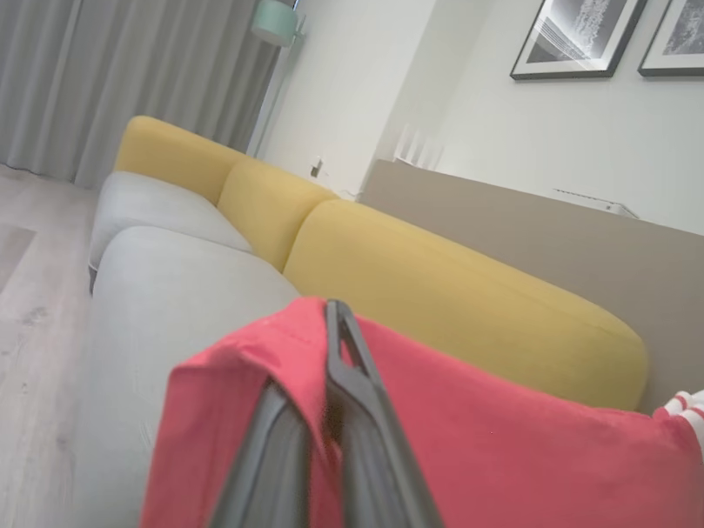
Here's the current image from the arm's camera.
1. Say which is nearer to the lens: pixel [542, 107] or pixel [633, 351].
Pixel [633, 351]
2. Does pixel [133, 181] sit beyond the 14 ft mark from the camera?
No
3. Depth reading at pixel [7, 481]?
2 ft
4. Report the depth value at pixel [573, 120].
5 ft
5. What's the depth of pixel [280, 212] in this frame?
6 ft
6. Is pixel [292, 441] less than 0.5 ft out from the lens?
Yes
